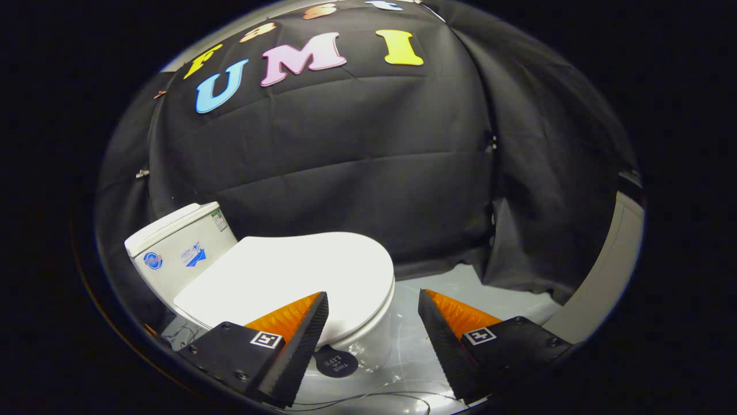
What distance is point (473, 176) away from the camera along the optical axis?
71.8cm

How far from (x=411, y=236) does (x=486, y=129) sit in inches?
25.47

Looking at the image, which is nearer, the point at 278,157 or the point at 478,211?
the point at 278,157

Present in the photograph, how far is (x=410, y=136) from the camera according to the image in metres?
0.64

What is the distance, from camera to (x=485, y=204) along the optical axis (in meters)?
0.78

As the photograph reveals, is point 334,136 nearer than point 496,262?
Yes

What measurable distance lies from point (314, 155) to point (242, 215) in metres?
0.43

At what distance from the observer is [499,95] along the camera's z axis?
491 millimetres

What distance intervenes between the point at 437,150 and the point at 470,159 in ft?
0.53

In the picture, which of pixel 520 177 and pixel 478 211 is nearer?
pixel 520 177

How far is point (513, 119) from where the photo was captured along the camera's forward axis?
19.59 inches

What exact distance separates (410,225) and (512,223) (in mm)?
475

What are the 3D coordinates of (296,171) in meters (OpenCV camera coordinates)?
(-0.284, -0.186, 0.646)

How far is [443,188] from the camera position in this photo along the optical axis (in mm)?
727

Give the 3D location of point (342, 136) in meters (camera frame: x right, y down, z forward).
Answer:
(-0.109, -0.322, 0.619)

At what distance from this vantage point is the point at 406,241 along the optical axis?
0.80 metres

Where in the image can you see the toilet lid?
(293, 274)

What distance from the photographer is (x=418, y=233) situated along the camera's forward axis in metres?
0.80
